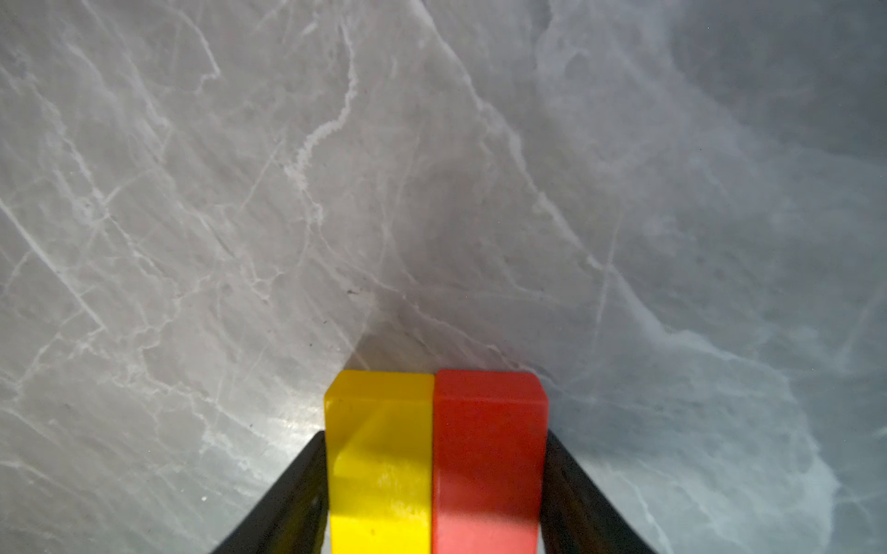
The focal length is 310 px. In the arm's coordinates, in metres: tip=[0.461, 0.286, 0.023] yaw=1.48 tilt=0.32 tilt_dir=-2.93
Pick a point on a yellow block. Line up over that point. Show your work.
Yellow block: pixel (379, 460)
Going straight down, the gripper lands at: (430, 446)
Gap right in the image ≈ -0.012 m
Gap up in the image ≈ 0.003 m
Image right, in the arm's axes = (cos(yaw), sin(yaw)) = (cos(1.48), sin(1.48)) = (0.091, 0.996)
Image up, in the arm's axes = (-sin(yaw), cos(yaw)) = (-0.996, 0.091)
Move = gap right × image right + gap up × image up = -0.012 × (0.091, 0.996) + 0.003 × (-0.996, 0.091) = (-0.004, -0.012) m
New position = tip + move = (0.461, 0.286) + (-0.004, -0.012) = (0.457, 0.274) m
Distance to move = √((-0.004)² + (-0.012)²) = 0.013 m
Lined up before the move (within 0.02 m)? 0.013 < 0.02, so yes
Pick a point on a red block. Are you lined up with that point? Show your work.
Red block: pixel (488, 450)
Going straight down, the gripper lands at: (430, 446)
Gap right in the image ≈ 0.016 m
Gap up in the image ≈ 0.007 m
Image right, in the arm's axes = (cos(yaw), sin(yaw)) = (cos(1.48), sin(1.48)) = (0.091, 0.996)
Image up, in the arm's axes = (-sin(yaw), cos(yaw)) = (-0.996, 0.091)
Move = gap right × image right + gap up × image up = 0.016 × (0.091, 0.996) + 0.007 × (-0.996, 0.091) = (-0.006, 0.017) m
New position = tip + move = (0.461, 0.286) + (-0.006, 0.017) = (0.455, 0.303) m
Distance to move = √((-0.006)² + 0.017²) = 0.018 m
Lined up (within 0.02 m)? 0.018 < 0.02, so yes
